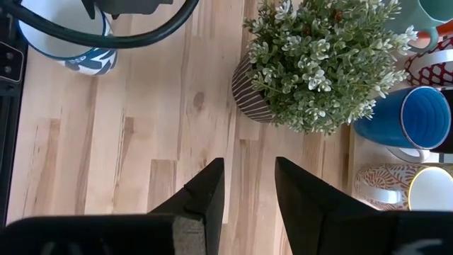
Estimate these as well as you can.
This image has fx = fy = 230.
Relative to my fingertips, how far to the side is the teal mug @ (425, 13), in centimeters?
Right by 26.5 centimeters

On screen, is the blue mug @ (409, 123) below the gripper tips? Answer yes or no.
No

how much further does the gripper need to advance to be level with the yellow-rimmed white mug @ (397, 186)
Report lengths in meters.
0.168 meters

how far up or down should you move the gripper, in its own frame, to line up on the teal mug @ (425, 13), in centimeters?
Up by 9.4 centimeters

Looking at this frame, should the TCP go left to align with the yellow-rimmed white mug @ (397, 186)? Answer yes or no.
No

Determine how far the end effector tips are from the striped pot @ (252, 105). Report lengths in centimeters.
23.1 centimeters

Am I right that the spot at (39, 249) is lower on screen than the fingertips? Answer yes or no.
Yes

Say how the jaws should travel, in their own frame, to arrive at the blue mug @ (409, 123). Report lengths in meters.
Right by 0.273 meters, down by 0.065 meters and forward by 0.246 meters

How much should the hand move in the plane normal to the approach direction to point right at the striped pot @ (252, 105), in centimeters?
Right by 2.1 centimeters and down by 3.1 centimeters

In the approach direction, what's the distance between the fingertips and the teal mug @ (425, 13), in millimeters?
263 millimeters

